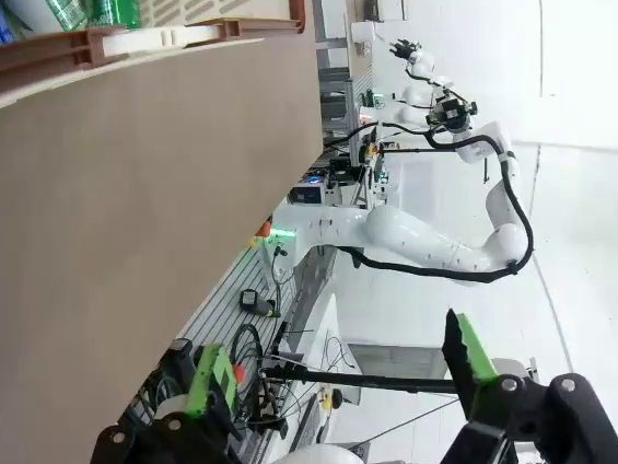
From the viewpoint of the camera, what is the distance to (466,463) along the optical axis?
69 mm

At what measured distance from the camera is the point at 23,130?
25.9cm

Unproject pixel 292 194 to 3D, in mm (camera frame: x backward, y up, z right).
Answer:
(-3267, 312, -136)

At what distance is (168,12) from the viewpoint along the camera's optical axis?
1.049 feet

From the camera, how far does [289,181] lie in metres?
0.906

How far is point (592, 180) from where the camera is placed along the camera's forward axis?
3.957 meters

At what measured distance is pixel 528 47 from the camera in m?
3.588

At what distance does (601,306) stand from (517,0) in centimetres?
340.3

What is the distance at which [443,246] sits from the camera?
97.7 centimetres

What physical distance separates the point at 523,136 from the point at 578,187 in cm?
98.3

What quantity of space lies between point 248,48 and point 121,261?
1.467 ft

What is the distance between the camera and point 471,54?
12.647 feet

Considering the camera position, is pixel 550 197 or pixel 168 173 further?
pixel 550 197

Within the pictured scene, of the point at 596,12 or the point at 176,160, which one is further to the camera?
the point at 596,12

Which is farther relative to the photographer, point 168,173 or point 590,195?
point 590,195

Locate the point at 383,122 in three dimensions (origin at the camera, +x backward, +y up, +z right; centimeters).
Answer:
(-264.4, 76.2, 51.2)

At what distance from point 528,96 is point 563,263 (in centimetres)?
198.8
